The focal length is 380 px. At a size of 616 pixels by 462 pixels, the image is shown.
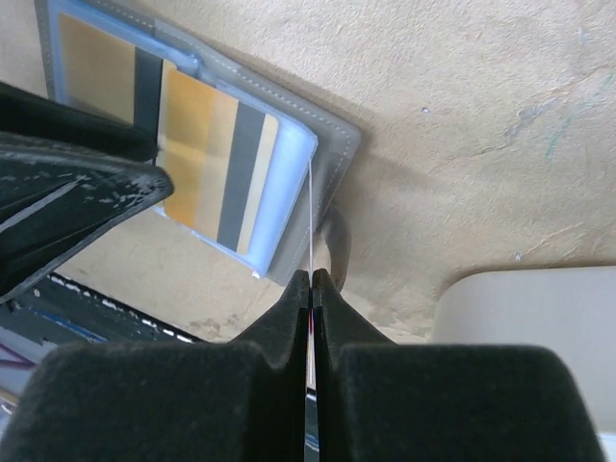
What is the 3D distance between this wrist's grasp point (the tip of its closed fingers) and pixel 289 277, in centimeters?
7.6

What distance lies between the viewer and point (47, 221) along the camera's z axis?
14.0cm

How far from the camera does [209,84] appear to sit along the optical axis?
15.9cm

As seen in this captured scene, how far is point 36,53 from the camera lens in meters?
0.191

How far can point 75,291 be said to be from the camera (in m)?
0.317

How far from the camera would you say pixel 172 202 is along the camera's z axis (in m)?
0.205

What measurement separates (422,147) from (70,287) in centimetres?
30.8

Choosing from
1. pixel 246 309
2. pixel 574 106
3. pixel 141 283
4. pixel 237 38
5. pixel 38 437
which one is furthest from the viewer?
pixel 141 283

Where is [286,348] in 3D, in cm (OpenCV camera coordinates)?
(-0.5, 2.2, 7.4)

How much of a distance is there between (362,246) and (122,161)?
4.58 inches

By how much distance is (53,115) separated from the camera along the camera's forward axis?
15.5cm

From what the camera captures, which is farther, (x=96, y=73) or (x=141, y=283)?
(x=141, y=283)

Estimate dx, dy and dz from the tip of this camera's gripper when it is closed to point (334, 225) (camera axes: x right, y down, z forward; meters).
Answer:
(0.011, -0.021, 0.043)

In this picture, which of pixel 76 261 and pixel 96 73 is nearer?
pixel 96 73

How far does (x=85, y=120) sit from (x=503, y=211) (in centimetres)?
18.5

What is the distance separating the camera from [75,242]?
0.486 feet

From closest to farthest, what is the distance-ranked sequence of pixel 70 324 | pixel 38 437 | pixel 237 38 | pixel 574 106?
pixel 38 437
pixel 574 106
pixel 237 38
pixel 70 324

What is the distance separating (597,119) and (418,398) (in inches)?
5.71

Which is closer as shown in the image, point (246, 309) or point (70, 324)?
point (246, 309)

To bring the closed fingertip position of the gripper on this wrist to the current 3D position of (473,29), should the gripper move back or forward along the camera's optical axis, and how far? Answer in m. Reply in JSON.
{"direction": "back", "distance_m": 0.022}

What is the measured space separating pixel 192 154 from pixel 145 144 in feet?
0.079

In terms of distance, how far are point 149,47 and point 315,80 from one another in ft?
0.238

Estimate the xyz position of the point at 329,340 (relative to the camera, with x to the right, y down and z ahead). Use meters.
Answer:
(0.003, 0.022, 0.079)

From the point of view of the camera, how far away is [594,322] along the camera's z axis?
0.451 ft

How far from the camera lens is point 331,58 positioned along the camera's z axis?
0.147 metres

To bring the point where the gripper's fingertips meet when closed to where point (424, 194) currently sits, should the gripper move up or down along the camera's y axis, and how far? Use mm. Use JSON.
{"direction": "up", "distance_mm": 34}

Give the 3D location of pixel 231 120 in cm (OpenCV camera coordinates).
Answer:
(-3.6, -5.0, 16.4)
